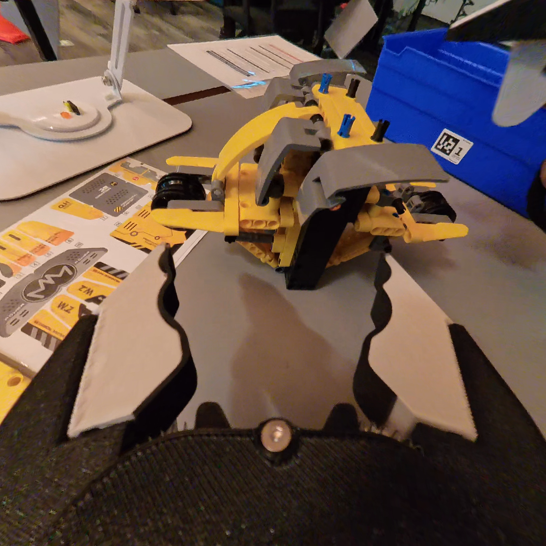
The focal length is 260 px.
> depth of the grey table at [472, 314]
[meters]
Its depth is about 0.22 m.
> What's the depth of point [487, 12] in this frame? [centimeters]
Estimated at 12 cm.
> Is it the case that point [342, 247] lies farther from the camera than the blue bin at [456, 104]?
no
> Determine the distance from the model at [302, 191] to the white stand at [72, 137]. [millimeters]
About 281 mm apart.
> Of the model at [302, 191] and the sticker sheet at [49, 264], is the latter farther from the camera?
yes
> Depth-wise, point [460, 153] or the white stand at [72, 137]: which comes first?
I'd say the white stand at [72, 137].
